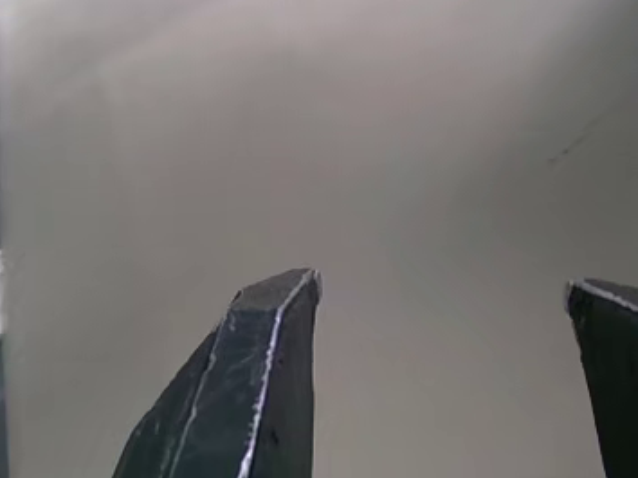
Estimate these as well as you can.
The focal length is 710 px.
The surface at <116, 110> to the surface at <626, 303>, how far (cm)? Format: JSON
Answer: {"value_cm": 20.2}
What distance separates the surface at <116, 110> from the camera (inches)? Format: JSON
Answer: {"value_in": 9.6}
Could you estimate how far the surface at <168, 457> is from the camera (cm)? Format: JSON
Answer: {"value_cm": 6.4}
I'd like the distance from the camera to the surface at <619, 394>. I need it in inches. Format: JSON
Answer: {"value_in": 3.0}
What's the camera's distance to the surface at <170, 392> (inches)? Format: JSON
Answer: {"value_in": 2.8}
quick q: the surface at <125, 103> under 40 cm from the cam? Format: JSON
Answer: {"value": true}
